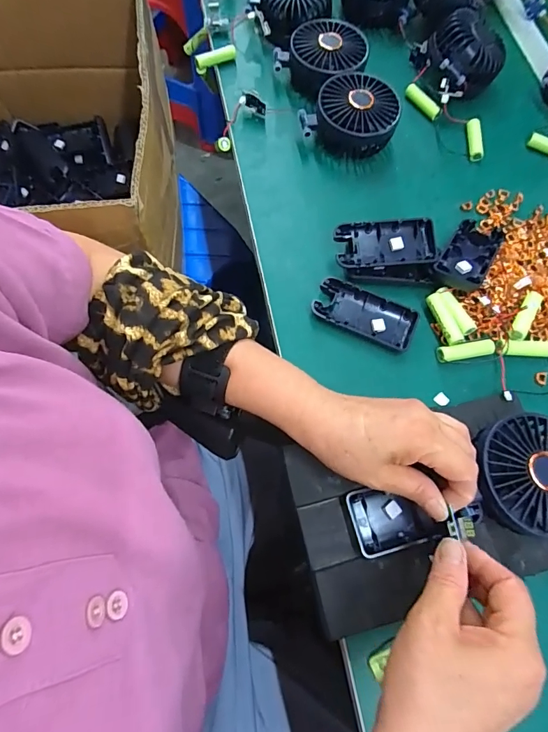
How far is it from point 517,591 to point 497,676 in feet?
0.163

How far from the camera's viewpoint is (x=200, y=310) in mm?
288

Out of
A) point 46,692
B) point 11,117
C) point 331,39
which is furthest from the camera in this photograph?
point 11,117

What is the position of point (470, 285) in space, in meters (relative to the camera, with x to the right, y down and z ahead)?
(0.179, -0.074, 0.370)

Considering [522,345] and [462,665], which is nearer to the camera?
[462,665]

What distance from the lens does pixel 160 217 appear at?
15.94 inches

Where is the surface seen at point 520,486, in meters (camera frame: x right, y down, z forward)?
(0.176, 0.085, 0.298)

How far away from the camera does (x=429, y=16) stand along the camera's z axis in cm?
48.9

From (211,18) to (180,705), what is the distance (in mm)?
665

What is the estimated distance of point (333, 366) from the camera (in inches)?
15.39

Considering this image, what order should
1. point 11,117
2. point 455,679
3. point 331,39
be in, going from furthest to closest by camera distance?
point 11,117
point 331,39
point 455,679

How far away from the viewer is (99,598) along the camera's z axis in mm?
203

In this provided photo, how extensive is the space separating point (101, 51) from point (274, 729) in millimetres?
835

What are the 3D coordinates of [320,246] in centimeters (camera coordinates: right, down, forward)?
(4.7, -12.1, 40.7)

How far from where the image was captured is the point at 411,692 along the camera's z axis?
208mm

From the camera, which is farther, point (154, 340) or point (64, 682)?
point (154, 340)

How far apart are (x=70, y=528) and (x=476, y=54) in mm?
570

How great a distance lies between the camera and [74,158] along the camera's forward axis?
60.2 cm

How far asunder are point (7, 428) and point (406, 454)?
0.217m

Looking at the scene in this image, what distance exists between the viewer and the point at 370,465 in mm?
268

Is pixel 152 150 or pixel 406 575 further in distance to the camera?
pixel 152 150

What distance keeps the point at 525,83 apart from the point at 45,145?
0.648 m

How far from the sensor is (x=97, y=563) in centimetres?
20.5
